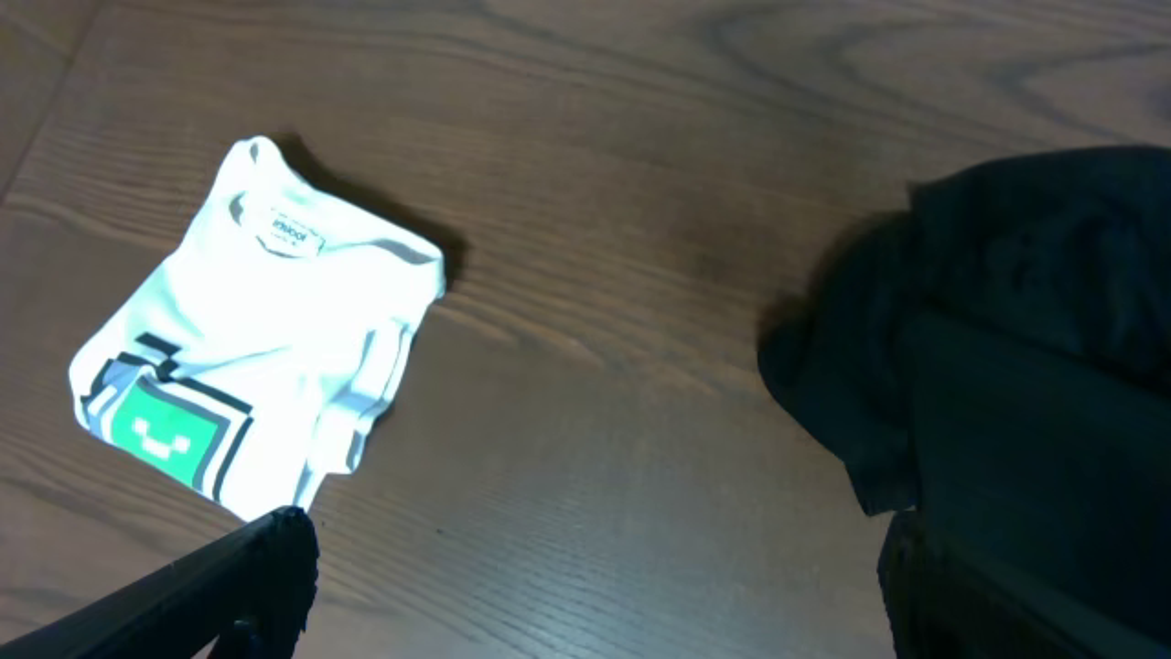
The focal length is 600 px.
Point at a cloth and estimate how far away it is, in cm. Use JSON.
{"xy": [238, 372], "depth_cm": 36.7}
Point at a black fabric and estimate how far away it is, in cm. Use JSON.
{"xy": [1027, 249], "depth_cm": 33.8}
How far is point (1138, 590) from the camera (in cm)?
30.1
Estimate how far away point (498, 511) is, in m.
0.369
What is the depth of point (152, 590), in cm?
6.7
